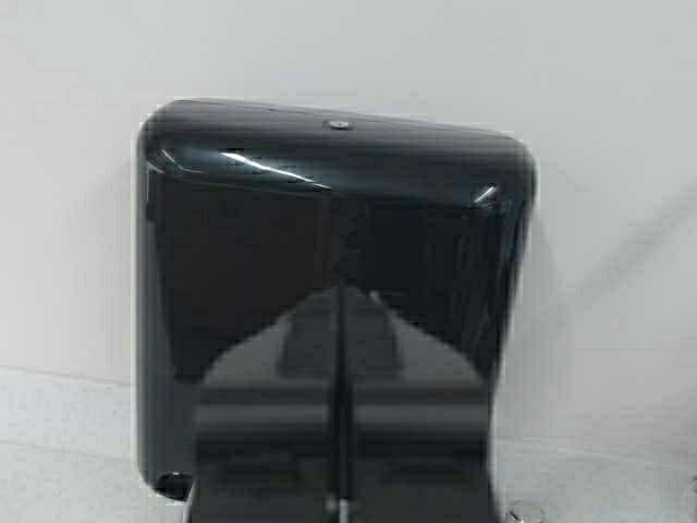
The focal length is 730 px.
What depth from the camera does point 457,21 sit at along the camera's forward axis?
2.010ft

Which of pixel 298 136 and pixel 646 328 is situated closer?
pixel 298 136

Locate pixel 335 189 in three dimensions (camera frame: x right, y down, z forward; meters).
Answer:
(-0.012, -0.067, 0.514)

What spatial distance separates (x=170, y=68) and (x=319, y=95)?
13.6 centimetres

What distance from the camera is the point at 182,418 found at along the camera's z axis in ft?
1.877

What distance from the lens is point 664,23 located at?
0.599 m

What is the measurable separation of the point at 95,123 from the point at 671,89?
514 mm

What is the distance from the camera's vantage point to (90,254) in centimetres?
71.3

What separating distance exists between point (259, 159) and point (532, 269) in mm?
295

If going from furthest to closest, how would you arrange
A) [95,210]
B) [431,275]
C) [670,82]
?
[95,210]
[670,82]
[431,275]

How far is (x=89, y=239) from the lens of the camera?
2.322 feet

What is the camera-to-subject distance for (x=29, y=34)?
64.7 centimetres

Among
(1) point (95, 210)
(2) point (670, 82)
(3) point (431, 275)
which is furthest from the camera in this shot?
(1) point (95, 210)

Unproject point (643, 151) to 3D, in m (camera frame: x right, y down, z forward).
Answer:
(0.255, -0.115, 0.635)

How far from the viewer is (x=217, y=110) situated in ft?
1.866

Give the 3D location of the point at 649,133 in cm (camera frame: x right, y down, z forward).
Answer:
(25.9, -13.0, 62.9)

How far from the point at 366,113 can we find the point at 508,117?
12.5cm

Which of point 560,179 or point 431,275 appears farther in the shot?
point 560,179

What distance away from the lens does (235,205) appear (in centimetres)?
51.9

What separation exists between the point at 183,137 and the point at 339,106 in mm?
173

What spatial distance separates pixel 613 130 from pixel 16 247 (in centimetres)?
57.9

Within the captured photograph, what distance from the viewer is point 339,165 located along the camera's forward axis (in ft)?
1.698

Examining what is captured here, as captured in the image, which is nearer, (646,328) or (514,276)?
(514,276)
